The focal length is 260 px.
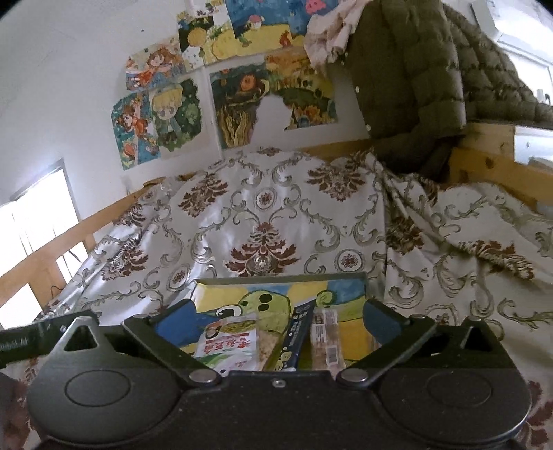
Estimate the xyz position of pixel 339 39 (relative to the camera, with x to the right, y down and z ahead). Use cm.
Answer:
(20.1, -67.4, 66.9)

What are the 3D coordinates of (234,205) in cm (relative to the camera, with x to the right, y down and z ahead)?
(-12.5, -8.8, 69.2)

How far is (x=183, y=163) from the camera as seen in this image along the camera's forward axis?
3.729 ft

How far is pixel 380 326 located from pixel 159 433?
10.0cm

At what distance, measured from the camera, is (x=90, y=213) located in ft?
4.105

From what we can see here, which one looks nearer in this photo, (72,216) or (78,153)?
(78,153)

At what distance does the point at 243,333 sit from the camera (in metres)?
0.365

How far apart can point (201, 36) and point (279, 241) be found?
1.040 meters

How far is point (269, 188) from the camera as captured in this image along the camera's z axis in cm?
71.4

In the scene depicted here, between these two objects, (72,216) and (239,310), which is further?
(72,216)

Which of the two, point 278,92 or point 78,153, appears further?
point 78,153

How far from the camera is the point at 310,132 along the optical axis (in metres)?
1.070

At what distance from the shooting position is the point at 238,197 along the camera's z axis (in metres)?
0.705

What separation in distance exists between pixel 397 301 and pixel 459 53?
0.735 meters

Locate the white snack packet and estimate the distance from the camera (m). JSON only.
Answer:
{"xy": [230, 346], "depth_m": 0.332}

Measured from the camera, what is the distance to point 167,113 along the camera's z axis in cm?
103.9

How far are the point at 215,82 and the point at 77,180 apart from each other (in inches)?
40.04

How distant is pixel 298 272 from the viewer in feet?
1.750
